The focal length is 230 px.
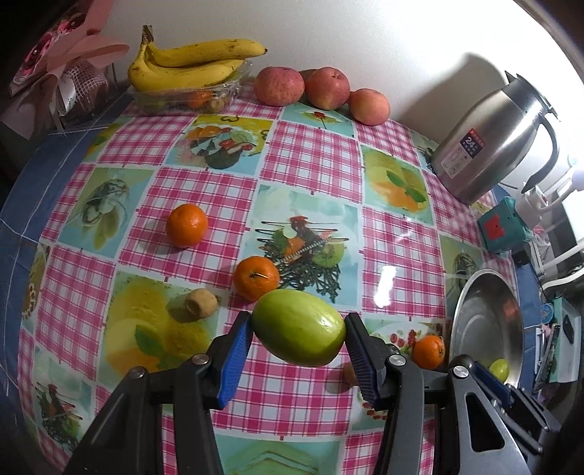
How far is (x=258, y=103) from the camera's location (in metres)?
0.299

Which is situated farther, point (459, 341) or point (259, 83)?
point (259, 83)

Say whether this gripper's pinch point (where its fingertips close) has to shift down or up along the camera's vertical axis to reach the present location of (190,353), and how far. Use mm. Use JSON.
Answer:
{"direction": "down", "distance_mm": 47}

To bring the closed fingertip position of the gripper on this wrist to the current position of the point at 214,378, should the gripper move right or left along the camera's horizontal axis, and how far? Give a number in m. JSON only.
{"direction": "left", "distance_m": 0.029}

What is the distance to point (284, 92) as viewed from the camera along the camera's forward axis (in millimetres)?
271

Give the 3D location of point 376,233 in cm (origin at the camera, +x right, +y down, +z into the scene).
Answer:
(9.2, -2.8, 24.4)

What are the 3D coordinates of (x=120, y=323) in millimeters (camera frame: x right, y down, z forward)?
(-162, 61, 154)

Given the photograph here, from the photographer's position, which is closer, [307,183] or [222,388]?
[222,388]

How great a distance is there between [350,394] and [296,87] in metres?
0.401

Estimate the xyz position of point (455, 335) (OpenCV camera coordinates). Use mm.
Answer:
(169, 83, 183)

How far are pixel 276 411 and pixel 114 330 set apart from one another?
0.165 m

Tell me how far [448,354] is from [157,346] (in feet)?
0.976

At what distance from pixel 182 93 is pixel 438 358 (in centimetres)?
45.5

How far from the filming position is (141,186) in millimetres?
205

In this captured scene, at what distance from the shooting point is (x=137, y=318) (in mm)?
161

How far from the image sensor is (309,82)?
284 mm

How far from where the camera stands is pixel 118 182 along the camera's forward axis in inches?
7.89

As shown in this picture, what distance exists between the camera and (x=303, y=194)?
24.1 centimetres

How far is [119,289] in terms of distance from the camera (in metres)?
0.164

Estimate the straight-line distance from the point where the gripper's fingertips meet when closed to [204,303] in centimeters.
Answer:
7.7

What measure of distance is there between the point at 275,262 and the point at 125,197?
7.56 inches

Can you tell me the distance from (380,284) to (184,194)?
0.229m

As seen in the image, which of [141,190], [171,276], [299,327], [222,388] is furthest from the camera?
[141,190]

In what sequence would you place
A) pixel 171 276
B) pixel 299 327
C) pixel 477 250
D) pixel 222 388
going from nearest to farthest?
pixel 222 388
pixel 299 327
pixel 171 276
pixel 477 250

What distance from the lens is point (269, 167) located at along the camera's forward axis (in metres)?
0.245

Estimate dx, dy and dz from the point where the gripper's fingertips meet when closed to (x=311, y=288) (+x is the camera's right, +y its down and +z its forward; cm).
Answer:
(1.5, -0.6, 7.5)

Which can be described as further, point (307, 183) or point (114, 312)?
point (307, 183)
